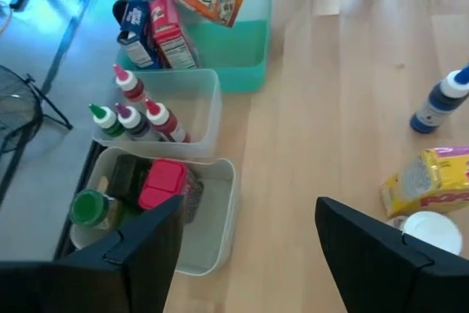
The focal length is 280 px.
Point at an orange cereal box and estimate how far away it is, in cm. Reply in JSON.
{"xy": [447, 178], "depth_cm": 24.4}
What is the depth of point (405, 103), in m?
0.409
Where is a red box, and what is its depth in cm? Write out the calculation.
Pixel: (171, 38)
Edges: (155, 42), (184, 29)
Size in the image = √((184 − 155)² + (42 − 29)²) = 32 px
Physical size ≈ 4.6 cm
Distance = focal length × physical size / size in the image = 280 × 4.6 / 32 = 40.2 cm
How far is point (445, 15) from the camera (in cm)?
45.3
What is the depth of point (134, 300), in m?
0.064
